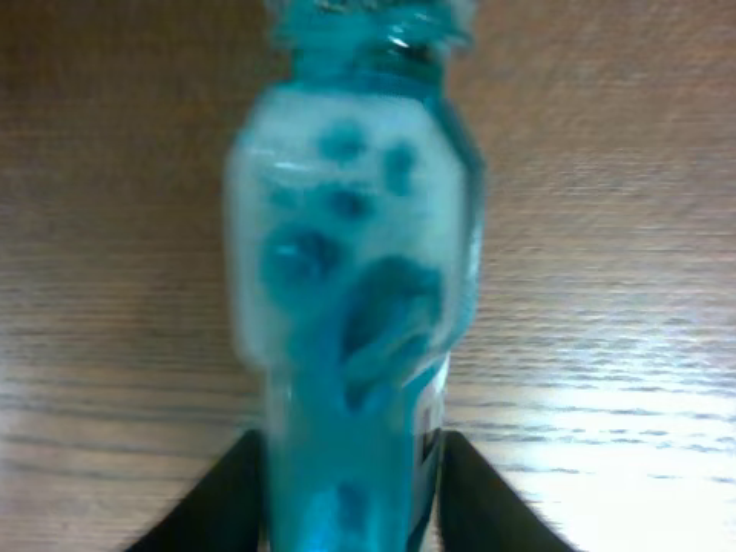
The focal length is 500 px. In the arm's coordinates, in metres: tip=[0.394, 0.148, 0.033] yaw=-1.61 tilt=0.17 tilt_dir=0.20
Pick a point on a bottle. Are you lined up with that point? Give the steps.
Bottle: pixel (354, 207)
Going straight down, the gripper lands at: (347, 456)
Offset right in the image ≈ 0.001 m
Offset up in the image ≈ 0.048 m
Image right, in the arm's axes = (cos(yaw), sin(yaw)) = (cos(-1.61), sin(-1.61)) = (-0.039, -0.999)
Image up, in the arm's axes = (-sin(yaw), cos(yaw)) = (0.999, -0.039)
Move = offset right × image right + offset up × image up = 0.001 × (-0.039, -0.999) + 0.048 × (0.999, -0.039) = (0.048, -0.003) m
Target = tip + move = (0.394, 0.148) + (0.048, -0.003) = (0.442, 0.145) m
Length of the move = √(0.048² + (-0.003)²) = 0.048 m
Lined up (within 0.02 m)? 0.048 ≥ 0.02, so no
